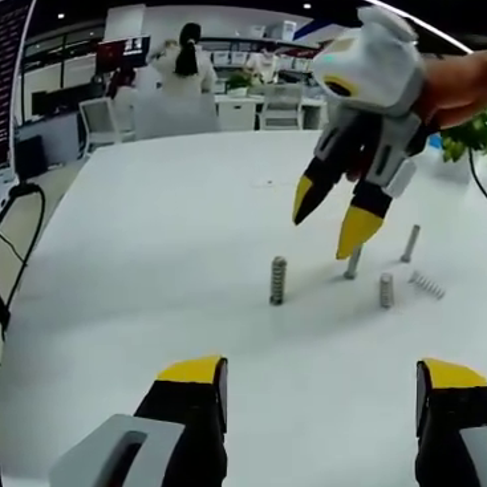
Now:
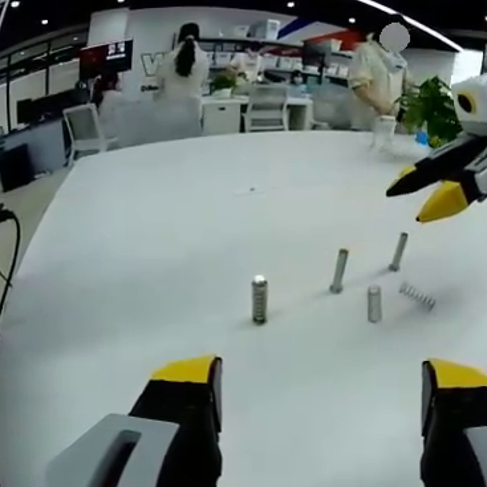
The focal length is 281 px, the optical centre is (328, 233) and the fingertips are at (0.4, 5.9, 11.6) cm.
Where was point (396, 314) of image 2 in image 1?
[407, 302]
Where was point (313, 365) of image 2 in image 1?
[327, 347]
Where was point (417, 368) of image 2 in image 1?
[413, 366]
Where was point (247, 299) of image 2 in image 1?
[265, 279]
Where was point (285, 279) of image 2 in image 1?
[302, 264]
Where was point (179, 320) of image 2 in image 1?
[195, 302]
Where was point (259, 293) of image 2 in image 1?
[278, 274]
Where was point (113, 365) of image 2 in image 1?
[126, 347]
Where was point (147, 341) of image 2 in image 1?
[162, 323]
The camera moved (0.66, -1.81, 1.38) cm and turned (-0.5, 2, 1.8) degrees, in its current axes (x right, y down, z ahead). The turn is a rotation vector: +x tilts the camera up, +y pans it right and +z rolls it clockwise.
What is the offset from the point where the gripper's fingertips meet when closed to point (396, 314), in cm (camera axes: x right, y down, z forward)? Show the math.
In image 1: (407, 302)
Lens distortion: small
Corrected for the turn = (407, 302) rotated by (0.5, -2, -1.8) degrees = (398, 296)
Disparity in y = 296 - 314 = -18 px
Pixels from centre = 296 - 233 = 63 px
Depth = (focal length * move down - pixels from centre * move ahead) / disparity = (281 * (-1.81) - 63 * 1.38) / (-18) = (-508.61 - 86.94) / (-18) = -595.55 / (-18) = 33.1 cm
Right of the camera ≈ 8.5 cm
Down from the camera ≈ 10.0 cm
Offset = (right, down, depth) - fingertips = (8.5, 10.0, 33.1) - (0.4, 5.9, 11.6) = (8.1, 4.1, 21.5) cm
If I closed now, would that point be between the fingertips? no
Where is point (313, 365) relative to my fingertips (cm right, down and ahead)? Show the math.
In image 1: (327, 347)
Lens distortion: too large to triangulate
Depth ≈ 24.8 cm
Right of the camera ≈ -1.4 cm
Down from the camera ≈ 12.6 cm
Offset = (right, down, depth) - fingertips = (-1.4, 12.6, 24.8) - (0.4, 5.9, 11.6) = (-1.8, 6.7, 13.2) cm
If I closed now, would that point be between the fingertips? no
